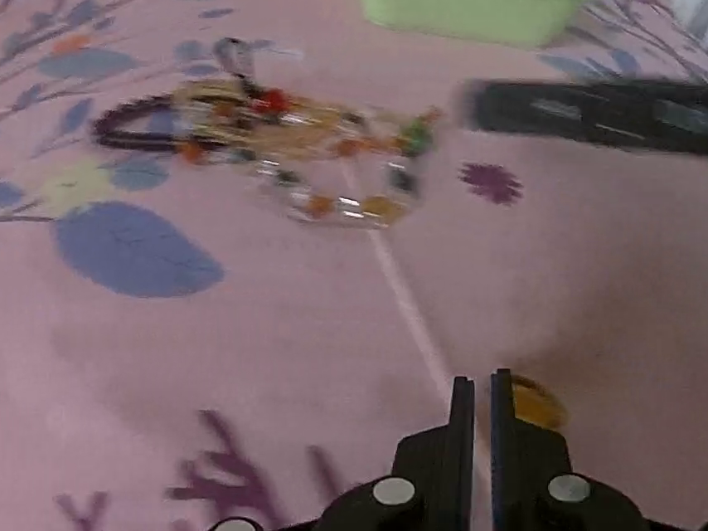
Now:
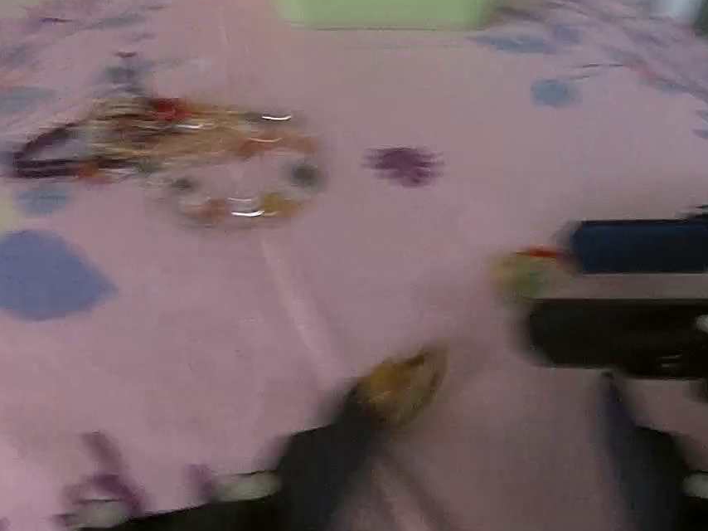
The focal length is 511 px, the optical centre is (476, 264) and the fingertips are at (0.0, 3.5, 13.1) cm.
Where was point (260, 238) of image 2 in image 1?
[365, 238]
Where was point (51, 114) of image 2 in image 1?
[133, 83]
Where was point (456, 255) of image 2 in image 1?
[549, 274]
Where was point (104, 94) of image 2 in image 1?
[193, 72]
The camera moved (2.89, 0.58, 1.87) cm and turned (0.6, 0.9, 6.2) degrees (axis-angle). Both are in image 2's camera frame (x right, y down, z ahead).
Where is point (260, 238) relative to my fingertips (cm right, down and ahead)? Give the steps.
In image 1: (365, 238)
Lens distortion: too large to triangulate
Estimated depth ≈ 15.6 cm
Right of the camera ≈ -7.1 cm
Down from the camera ≈ -0.8 cm
From the fingertips = (right, down, depth) - fingertips = (-7.1, -0.8, 15.6) - (0.0, 3.5, 13.1) = (-7.1, -4.3, 2.5) cm
Would the fingertips close on that exact spot? no
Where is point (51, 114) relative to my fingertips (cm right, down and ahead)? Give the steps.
In image 1: (133, 83)
Lens distortion: too large to triangulate
Estimated depth ≈ 17.6 cm
Right of the camera ≈ -20.8 cm
Down from the camera ≈ -7.3 cm
From the fingertips = (right, down, depth) - fingertips = (-20.8, -7.3, 17.6) - (0.0, 3.5, 13.1) = (-20.8, -10.8, 4.5) cm
Would the fingertips close on that exact spot? no
